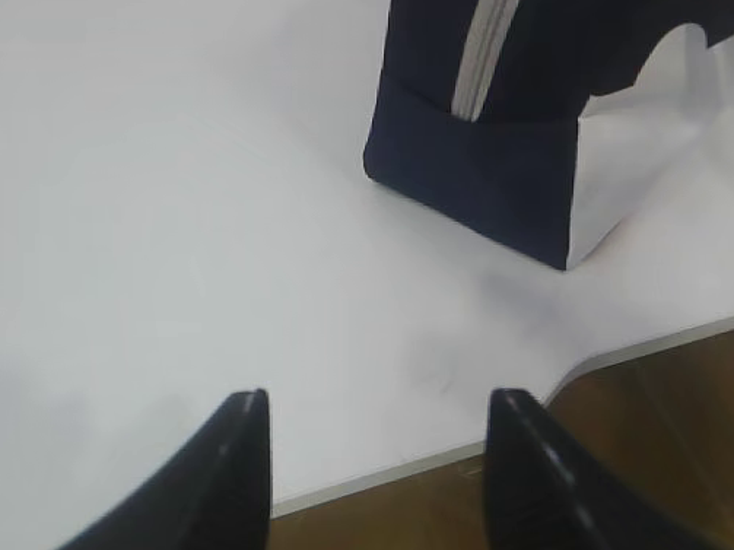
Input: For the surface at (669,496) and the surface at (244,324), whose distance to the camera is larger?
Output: the surface at (669,496)
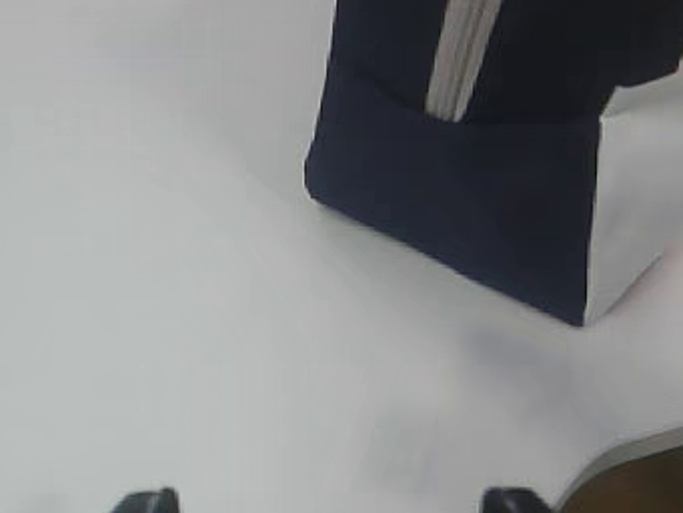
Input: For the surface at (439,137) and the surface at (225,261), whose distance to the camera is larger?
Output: the surface at (225,261)
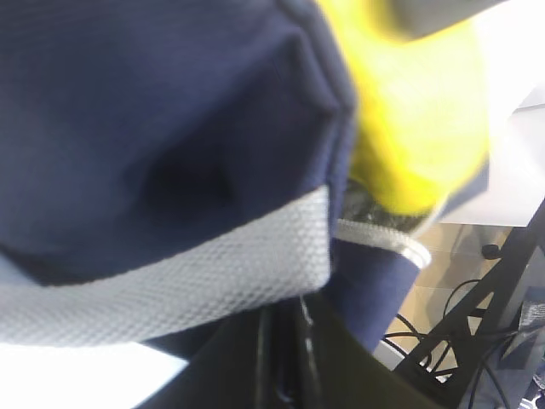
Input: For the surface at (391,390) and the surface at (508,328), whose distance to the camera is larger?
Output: the surface at (508,328)
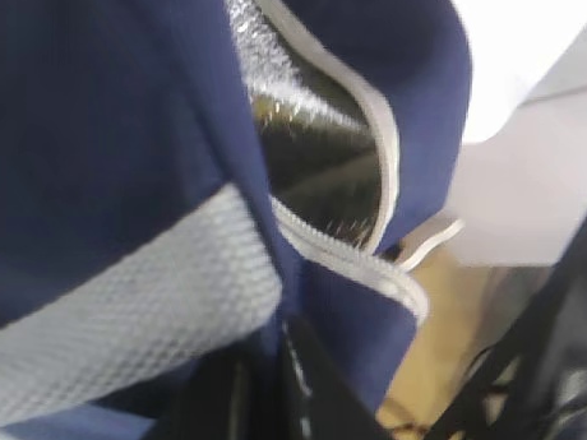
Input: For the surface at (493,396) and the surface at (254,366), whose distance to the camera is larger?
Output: the surface at (493,396)
